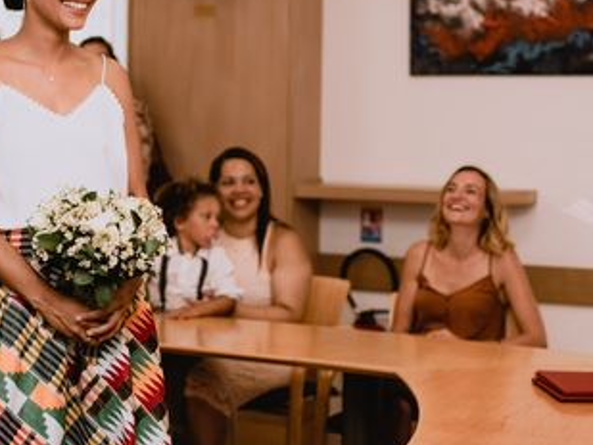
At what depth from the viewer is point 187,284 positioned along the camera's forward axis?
17.5 feet

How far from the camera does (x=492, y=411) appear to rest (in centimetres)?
321

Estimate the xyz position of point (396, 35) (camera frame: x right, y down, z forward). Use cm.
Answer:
(49, -93, 674)

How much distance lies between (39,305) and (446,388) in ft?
3.76

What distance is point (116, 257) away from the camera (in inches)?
111

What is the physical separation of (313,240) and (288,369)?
5.68 feet

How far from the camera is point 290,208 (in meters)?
6.69

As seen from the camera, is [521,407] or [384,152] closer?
[521,407]

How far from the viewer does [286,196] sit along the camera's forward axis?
263 inches

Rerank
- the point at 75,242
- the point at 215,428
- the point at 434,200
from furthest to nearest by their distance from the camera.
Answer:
the point at 434,200 > the point at 215,428 > the point at 75,242

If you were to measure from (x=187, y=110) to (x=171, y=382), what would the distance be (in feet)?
6.38

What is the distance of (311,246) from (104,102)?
12.8 feet

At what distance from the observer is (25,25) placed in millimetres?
3049

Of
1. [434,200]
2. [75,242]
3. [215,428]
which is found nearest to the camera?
[75,242]

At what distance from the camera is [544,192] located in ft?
21.3

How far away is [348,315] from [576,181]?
4.29ft

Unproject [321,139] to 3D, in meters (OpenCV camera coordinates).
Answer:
(0.13, -0.43, 6.94)

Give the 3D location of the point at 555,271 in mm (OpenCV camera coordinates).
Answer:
(1223, 230, 6474)

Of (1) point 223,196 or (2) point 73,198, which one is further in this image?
(1) point 223,196

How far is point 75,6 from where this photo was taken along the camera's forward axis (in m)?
3.01

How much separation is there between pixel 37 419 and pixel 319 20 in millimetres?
4305

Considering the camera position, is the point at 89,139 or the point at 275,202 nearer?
the point at 89,139

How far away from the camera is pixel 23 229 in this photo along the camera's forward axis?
2936mm
